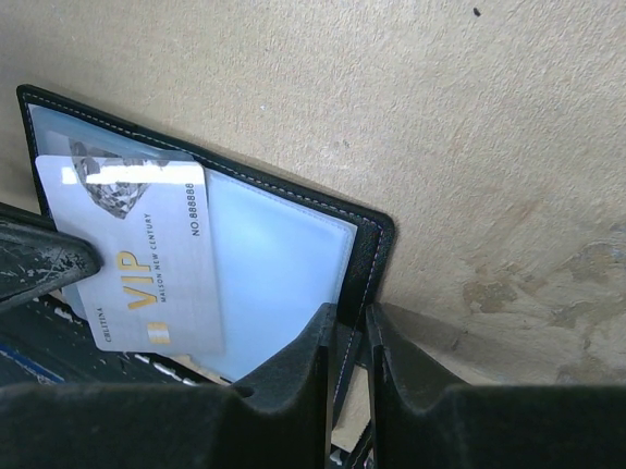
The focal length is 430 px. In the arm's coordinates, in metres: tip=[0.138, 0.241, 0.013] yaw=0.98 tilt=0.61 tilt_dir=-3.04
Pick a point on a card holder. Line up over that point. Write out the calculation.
Card holder: at (296, 247)
Spot straight below the gripper: (352, 312)
Error right in the image: about -0.019 m
Error up in the image: about 0.022 m
Image right, in the arm's axes = (cos(yaw), sin(yaw)) = (cos(0.98), sin(0.98)) = (0.557, 0.830)
Image up, in the arm's axes = (-sin(yaw), cos(yaw)) = (-0.830, 0.557)
Move = error right * image right + error up * image up = -0.019 * (0.557, 0.830) + 0.022 * (-0.830, 0.557) = (-0.029, -0.004) m
New position = tip + move = (0.138, 0.241) + (-0.029, -0.004) = (0.109, 0.237) m
Distance to move = sqrt((-0.029)^2 + (-0.004)^2) = 0.029 m
Lined up already (within 0.02 m)? 0.029 >= 0.02, so no
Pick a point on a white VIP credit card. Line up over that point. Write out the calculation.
White VIP credit card: at (138, 209)
Spot straight below the gripper: (352, 312)
Error right in the image: about -0.075 m
Error up in the image: about 0.033 m
Image right, in the arm's axes = (cos(yaw), sin(yaw)) = (cos(0.98), sin(0.98)) = (0.557, 0.830)
Image up, in the arm's axes = (-sin(yaw), cos(yaw)) = (-0.830, 0.557)
Move = error right * image right + error up * image up = -0.075 * (0.557, 0.830) + 0.033 * (-0.830, 0.557) = (-0.069, -0.044) m
New position = tip + move = (0.138, 0.241) + (-0.069, -0.044) = (0.069, 0.197) m
Distance to move = sqrt((-0.069)^2 + (-0.044)^2) = 0.082 m
Lined up already (within 0.02 m)? 0.082 >= 0.02, so no
